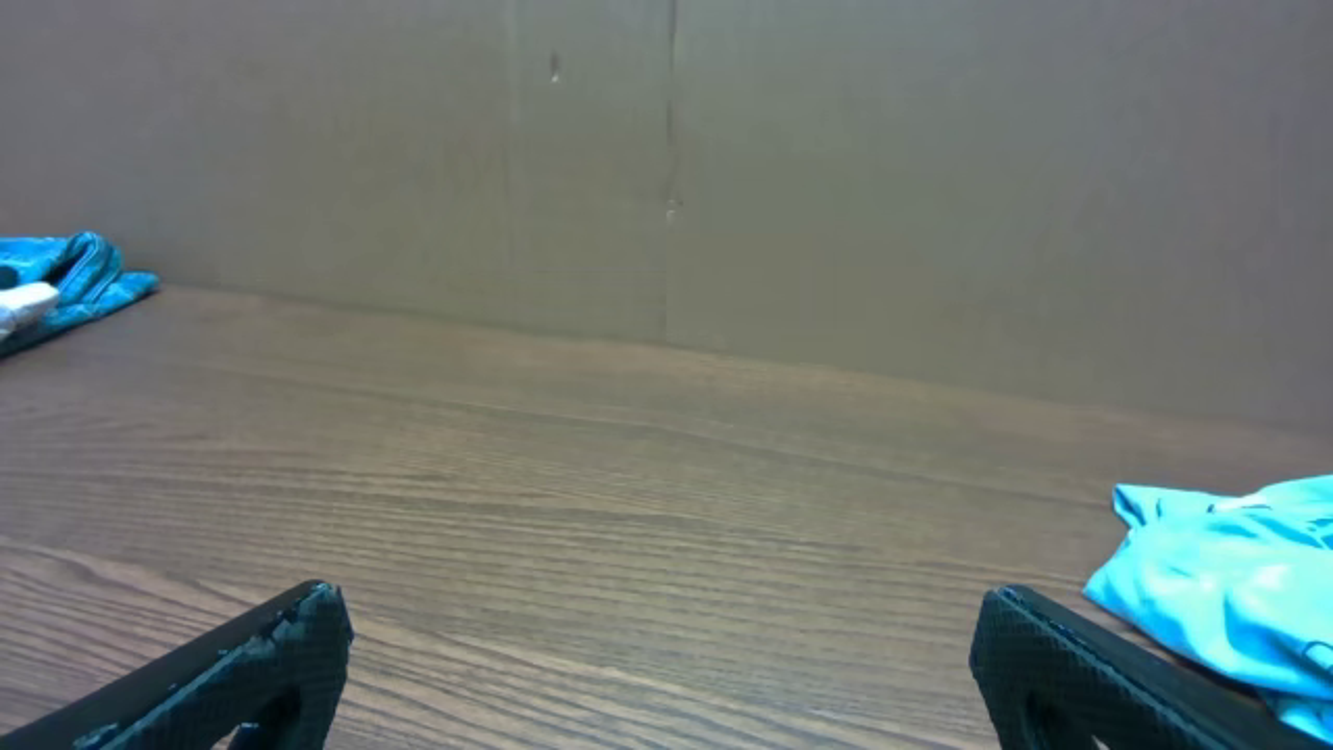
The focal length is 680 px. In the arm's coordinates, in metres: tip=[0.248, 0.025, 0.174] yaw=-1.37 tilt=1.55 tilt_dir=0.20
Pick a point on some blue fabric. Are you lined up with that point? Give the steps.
Blue fabric: at (1215, 576)
Where the gripper would land if lowered straight down: below the picture
Gap right in the picture ~ 0.285 m
Gap up in the picture ~ 0.189 m
Picture right, in the arm's axes = (cos(yaw), sin(yaw)) = (cos(-1.37), sin(-1.37)) = (0.199, -0.980)
Picture up, in the arm's axes = (-sin(yaw), cos(yaw)) = (0.980, 0.199)
Move = gap right * picture right + gap up * picture up = 0.285 * (0.199, -0.980) + 0.189 * (0.980, 0.199) = (0.242, -0.242) m
New position = tip + move = (0.248, 0.025) + (0.242, -0.242) = (0.490, -0.217) m
Distance to move = sqrt(0.242**2 + (-0.242)**2) = 0.342 m
Lined up (within 0.02 m)? 0.342 >= 0.02, so no
